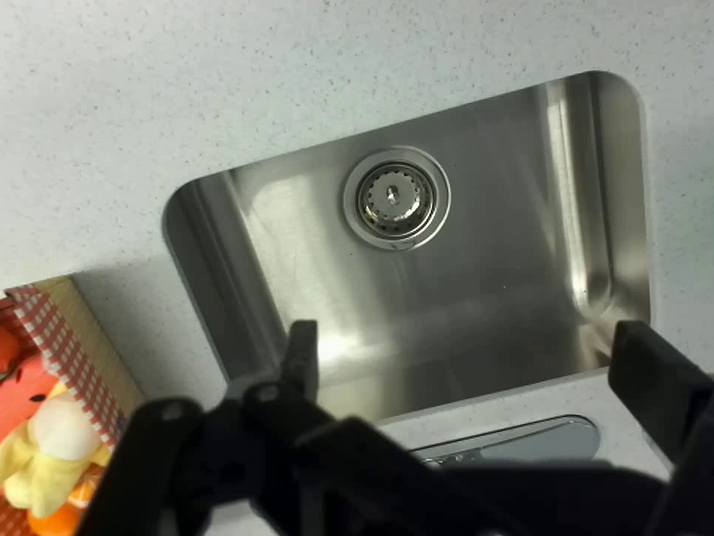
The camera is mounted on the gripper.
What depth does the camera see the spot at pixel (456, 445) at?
The spot at pixel (456, 445) lies at roughly 20.3 in from the camera.
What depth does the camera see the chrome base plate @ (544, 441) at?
The chrome base plate @ (544, 441) lies at roughly 20.1 in from the camera.
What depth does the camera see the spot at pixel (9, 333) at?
The spot at pixel (9, 333) lies at roughly 17.2 in from the camera.
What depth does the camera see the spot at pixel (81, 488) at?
The spot at pixel (81, 488) lies at roughly 18.1 in from the camera.
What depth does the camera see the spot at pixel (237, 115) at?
The spot at pixel (237, 115) lies at roughly 15.8 in from the camera.
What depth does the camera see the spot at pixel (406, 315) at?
The spot at pixel (406, 315) lies at roughly 25.2 in from the camera.
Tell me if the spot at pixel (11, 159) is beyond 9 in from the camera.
yes
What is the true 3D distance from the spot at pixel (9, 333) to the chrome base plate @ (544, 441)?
As the crow flies, the spot at pixel (9, 333) to the chrome base plate @ (544, 441) is 18.6 in.
